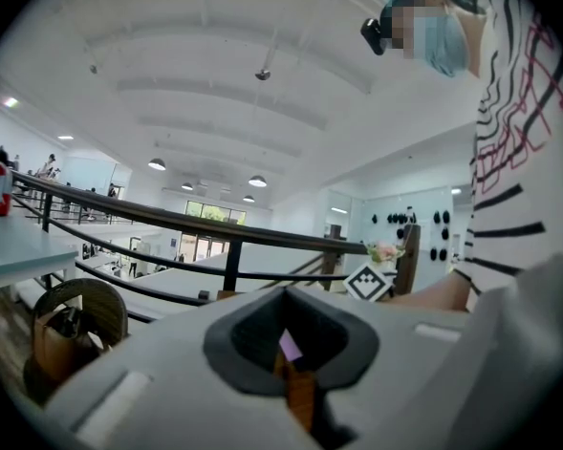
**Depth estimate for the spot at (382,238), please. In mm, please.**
Depth: 3899 mm.

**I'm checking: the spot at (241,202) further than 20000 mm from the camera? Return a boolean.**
False

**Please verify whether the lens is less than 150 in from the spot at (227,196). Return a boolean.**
False

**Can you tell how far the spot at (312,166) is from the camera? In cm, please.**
It's about 393.7 cm away.

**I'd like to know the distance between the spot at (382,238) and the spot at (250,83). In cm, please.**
That's roughly 539.9 cm.

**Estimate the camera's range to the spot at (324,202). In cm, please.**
Its depth is about 414.4 cm.

